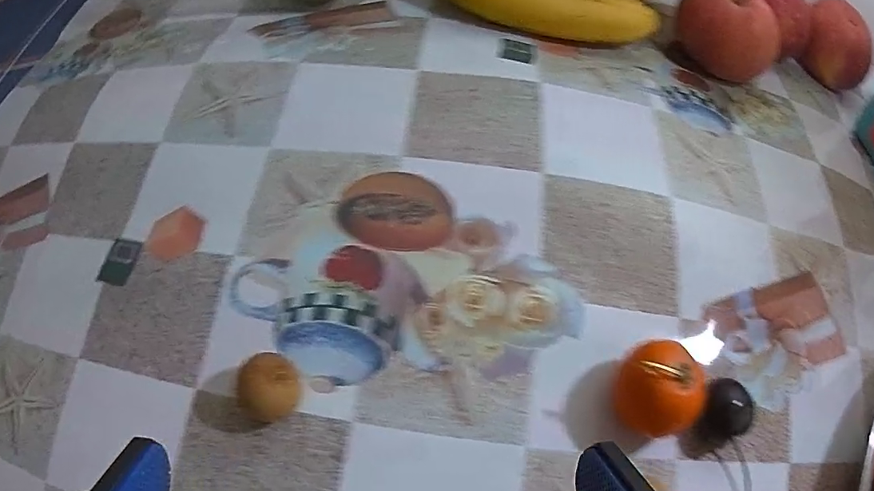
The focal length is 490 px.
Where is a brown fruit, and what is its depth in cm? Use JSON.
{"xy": [268, 386], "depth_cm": 16.5}
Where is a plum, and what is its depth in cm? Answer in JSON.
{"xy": [730, 405], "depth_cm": 14.7}
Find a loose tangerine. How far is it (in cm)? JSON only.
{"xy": [659, 386], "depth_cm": 14.3}
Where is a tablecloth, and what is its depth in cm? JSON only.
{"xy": [479, 120], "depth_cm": 22.4}
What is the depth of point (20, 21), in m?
0.350
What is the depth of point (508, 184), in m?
0.210
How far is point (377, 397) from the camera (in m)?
0.181
